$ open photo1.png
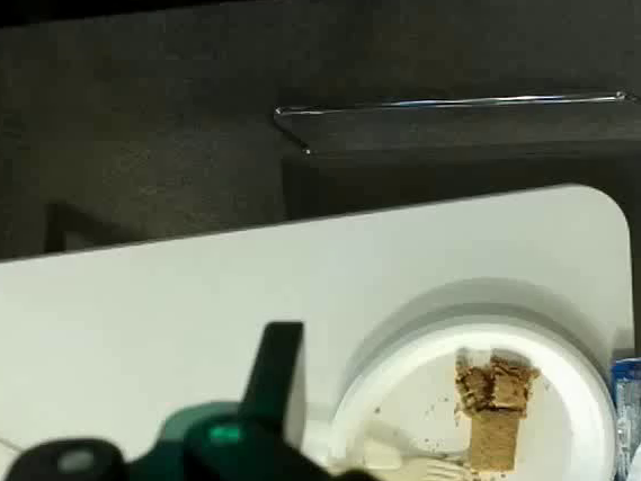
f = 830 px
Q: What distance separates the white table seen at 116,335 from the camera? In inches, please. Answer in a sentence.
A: The white table seen at 116,335 sits about 23.6 inches away.
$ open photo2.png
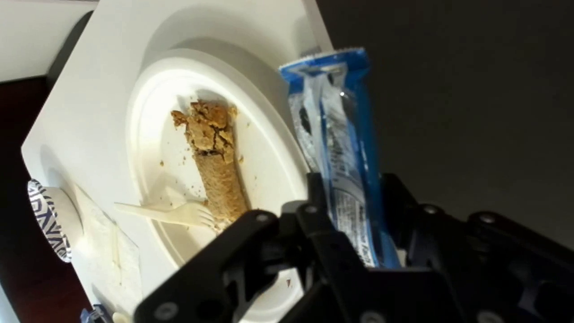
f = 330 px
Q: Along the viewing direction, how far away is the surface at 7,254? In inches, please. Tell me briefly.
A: Somewhere near 42.7 inches.
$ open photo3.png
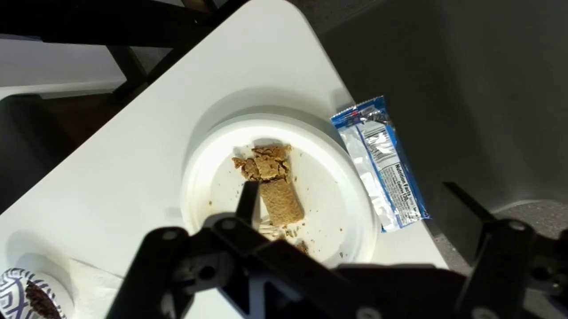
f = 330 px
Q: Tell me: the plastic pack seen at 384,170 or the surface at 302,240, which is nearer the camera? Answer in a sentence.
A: The plastic pack seen at 384,170 is in front.
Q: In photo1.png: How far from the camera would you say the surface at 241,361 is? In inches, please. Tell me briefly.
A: Depth: 23.9 inches.
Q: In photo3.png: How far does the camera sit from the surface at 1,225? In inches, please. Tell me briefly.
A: Depth: 21.3 inches.
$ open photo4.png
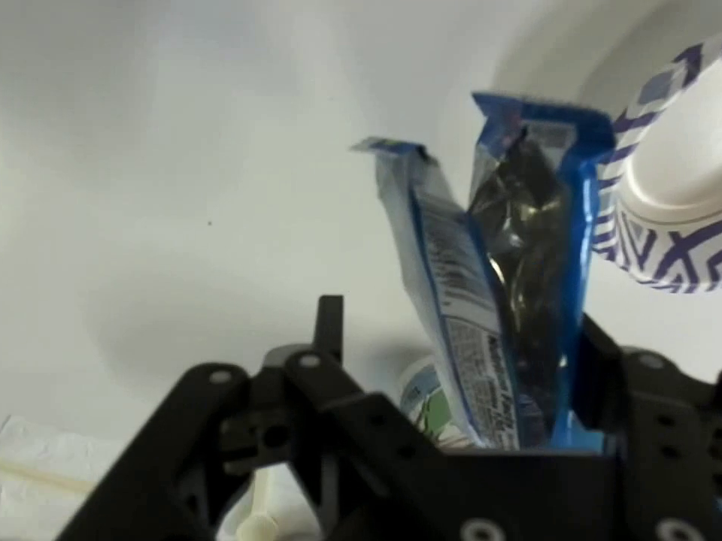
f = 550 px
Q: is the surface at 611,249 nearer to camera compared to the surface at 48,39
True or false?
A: false
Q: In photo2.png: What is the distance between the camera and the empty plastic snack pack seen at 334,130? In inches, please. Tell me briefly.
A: Estimated at 5.9 inches.
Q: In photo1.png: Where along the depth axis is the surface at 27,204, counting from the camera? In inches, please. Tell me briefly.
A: Approximately 53.1 inches.
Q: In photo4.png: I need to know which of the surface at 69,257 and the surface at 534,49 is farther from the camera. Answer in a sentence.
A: The surface at 69,257 is deeper.
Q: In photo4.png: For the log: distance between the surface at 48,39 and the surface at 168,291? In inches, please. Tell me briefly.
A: Just about 5.2 inches.
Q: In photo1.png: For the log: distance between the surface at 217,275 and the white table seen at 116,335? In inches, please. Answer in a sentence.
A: The distance is about 3.3 inches.
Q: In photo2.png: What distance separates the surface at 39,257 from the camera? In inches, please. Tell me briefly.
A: Roughly 45.2 inches from the viewpoint.
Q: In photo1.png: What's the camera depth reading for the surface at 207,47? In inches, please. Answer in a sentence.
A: It's 51.2 inches away.
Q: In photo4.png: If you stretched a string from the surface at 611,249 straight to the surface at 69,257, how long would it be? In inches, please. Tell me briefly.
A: Approximately 10.1 inches.
